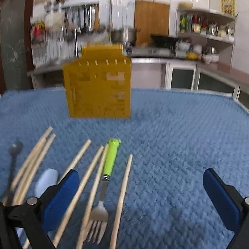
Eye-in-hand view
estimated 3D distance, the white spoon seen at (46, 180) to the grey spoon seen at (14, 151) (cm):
12.3
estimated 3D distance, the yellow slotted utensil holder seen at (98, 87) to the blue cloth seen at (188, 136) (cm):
21.6
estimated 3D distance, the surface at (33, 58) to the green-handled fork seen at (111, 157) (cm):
179.8
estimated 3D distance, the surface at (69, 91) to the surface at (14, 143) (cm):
17.0
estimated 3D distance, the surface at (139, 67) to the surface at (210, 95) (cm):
84.4
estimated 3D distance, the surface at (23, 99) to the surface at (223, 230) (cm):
67.0
